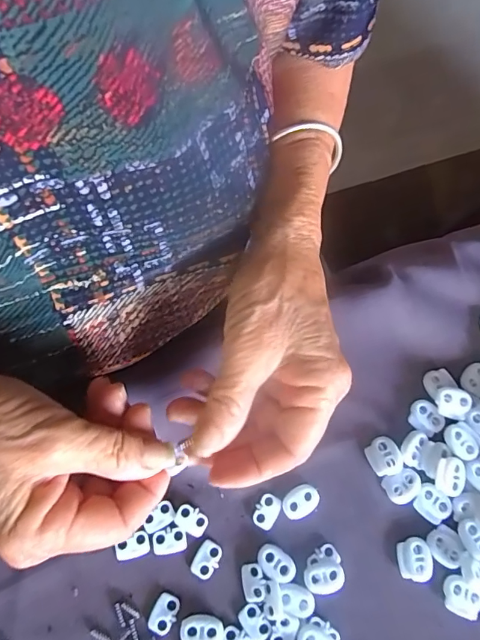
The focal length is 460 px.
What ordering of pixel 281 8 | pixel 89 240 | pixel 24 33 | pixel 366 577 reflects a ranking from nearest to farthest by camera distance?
pixel 24 33 → pixel 89 240 → pixel 281 8 → pixel 366 577

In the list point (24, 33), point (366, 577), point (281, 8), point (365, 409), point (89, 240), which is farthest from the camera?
point (365, 409)

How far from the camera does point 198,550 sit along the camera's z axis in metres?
0.26

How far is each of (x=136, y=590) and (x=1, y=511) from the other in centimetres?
10.3

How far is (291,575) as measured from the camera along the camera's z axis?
0.841 ft

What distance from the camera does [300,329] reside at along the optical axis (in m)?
0.22

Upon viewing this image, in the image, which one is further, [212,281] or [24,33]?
[212,281]

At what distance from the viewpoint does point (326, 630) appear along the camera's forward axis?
9.75 inches

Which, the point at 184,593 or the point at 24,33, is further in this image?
the point at 184,593

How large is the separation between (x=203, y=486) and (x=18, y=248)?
0.17 metres

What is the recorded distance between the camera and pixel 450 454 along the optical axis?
11.01 inches

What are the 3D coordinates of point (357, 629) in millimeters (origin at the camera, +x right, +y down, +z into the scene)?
(64, 167, 250)

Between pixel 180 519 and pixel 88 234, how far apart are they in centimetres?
16.6

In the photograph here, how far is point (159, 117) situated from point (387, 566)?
262mm

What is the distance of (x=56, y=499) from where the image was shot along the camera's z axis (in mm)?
197

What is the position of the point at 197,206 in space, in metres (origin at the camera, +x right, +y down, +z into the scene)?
(-0.019, -0.052, 0.212)

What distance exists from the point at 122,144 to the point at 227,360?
0.10 m

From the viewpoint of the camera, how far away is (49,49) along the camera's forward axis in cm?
13.9

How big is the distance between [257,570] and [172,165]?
21.7 cm

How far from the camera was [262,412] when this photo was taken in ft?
0.79

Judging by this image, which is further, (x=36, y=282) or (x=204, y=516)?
(x=204, y=516)

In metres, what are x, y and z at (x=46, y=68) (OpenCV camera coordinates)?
(-0.060, -0.078, 0.143)

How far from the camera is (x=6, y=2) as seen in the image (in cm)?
12.6
